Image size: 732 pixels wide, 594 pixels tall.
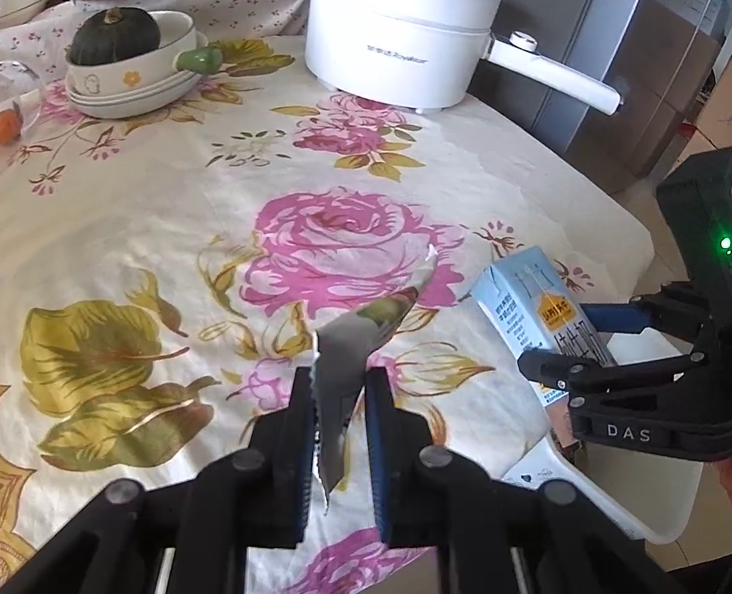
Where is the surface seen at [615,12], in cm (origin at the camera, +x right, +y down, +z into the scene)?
(35.1, -37.8, 37.7)

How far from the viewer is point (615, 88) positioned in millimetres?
486

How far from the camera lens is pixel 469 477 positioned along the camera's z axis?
71 mm

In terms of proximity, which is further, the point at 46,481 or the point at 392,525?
the point at 46,481

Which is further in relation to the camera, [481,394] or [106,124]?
[106,124]

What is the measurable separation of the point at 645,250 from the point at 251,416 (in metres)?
0.436

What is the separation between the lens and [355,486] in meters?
0.205

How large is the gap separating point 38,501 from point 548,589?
242mm

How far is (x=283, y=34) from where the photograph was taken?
1.724ft

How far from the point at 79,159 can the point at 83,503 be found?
0.306 m

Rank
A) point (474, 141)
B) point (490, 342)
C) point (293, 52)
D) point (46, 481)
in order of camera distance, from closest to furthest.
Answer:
point (46, 481) → point (490, 342) → point (474, 141) → point (293, 52)

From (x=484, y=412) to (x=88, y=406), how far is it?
0.775ft

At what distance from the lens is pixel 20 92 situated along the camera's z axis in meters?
0.336

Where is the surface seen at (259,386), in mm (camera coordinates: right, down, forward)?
(-61, 53, 229)

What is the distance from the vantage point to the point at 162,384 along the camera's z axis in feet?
0.700

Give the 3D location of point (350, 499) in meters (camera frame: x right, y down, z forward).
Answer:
(-0.007, 0.109, 0.200)

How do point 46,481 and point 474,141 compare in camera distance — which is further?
point 474,141

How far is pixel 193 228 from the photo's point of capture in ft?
0.932

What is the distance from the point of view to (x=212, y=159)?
1.081 feet

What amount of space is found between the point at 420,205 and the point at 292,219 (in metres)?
0.113

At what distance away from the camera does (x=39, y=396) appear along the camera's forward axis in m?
0.184

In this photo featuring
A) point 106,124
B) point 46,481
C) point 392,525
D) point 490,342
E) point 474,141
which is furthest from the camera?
point 474,141

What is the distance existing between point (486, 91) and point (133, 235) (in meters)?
0.619
